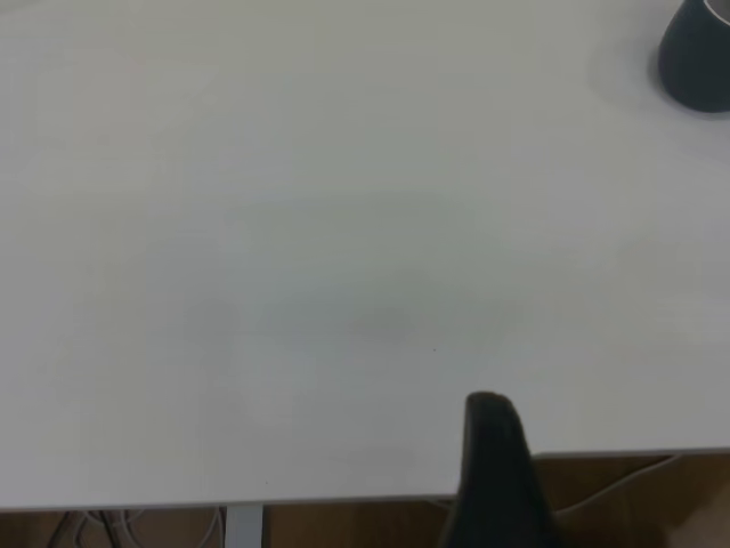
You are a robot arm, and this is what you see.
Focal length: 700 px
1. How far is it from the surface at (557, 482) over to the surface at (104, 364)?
Roughly 97.7 cm
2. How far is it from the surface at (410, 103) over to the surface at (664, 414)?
Roughly 31.0 cm
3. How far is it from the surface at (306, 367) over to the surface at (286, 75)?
Roughly 26.2 cm
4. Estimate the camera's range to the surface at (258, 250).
Roughly 52.7 cm
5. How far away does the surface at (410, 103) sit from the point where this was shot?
Roughly 58.3 cm
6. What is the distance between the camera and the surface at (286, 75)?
Roughly 59.8 cm
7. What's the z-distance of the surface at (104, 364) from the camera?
Roughly 49.1 cm
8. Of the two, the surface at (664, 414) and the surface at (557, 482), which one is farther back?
The surface at (557, 482)
